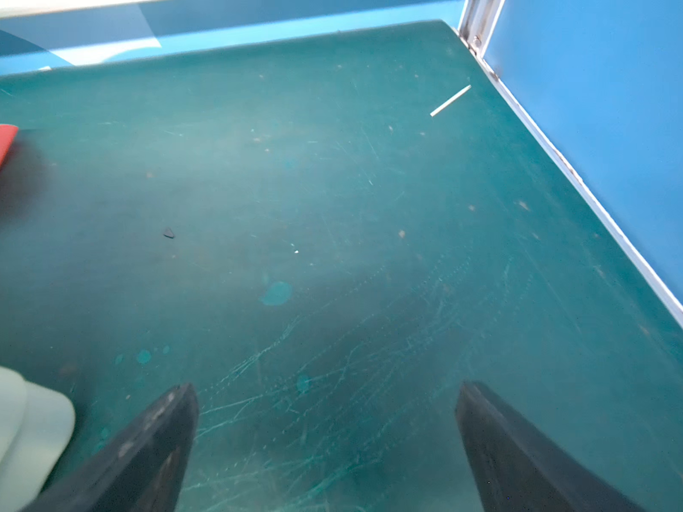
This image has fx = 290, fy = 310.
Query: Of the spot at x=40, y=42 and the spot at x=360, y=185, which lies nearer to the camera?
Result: The spot at x=360, y=185
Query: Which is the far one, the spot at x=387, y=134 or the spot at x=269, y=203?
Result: The spot at x=387, y=134
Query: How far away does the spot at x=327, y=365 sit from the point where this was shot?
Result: Approximately 17.4 cm
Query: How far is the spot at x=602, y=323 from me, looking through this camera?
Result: Approximately 19.4 cm
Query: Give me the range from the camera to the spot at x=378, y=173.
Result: Approximately 25.2 cm
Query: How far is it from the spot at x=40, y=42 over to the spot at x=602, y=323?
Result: Approximately 60.7 cm
